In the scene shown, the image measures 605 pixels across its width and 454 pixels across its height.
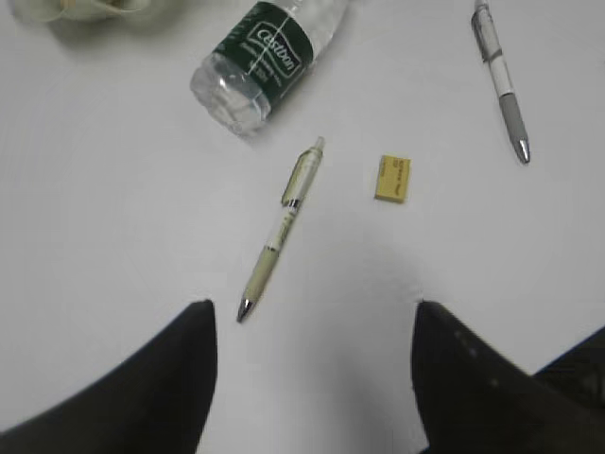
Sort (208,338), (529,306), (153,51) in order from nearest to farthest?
(208,338)
(529,306)
(153,51)

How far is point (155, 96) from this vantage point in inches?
14.74

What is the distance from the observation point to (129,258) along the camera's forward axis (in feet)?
1.119

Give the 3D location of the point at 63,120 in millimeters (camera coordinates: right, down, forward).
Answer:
(-190, -71, 372)

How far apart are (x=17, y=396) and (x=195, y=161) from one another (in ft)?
0.668

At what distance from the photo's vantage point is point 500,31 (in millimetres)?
376

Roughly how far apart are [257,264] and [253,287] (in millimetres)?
16

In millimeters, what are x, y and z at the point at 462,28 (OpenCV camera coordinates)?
(129, -146, 378)

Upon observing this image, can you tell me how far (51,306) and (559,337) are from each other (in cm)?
35.2

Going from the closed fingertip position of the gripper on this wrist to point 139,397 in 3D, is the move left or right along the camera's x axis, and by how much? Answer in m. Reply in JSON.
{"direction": "left", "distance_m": 0.028}

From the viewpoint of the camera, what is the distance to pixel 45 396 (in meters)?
0.320

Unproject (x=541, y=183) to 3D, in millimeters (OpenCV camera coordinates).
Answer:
(174, -19, 342)

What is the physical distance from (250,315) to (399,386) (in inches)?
4.38

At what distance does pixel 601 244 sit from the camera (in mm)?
329

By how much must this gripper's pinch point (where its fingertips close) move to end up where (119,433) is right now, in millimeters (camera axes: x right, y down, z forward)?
(-28, -1, -56)

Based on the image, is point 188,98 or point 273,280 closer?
point 273,280

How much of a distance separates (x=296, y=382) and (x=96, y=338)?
0.469 feet

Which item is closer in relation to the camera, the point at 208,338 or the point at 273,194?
the point at 208,338

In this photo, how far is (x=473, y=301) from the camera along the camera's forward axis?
323mm

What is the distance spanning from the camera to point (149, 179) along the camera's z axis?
14.03 inches

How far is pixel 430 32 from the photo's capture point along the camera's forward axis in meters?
0.379

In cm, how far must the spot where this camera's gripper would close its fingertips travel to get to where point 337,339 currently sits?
20.9

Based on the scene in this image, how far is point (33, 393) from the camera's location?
12.62 inches

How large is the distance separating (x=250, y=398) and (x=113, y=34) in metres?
0.309

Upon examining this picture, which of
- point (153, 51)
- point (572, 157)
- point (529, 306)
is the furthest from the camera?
point (153, 51)

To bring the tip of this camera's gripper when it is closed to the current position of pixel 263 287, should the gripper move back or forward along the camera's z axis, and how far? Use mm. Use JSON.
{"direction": "forward", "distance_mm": 209}

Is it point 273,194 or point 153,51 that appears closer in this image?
point 273,194
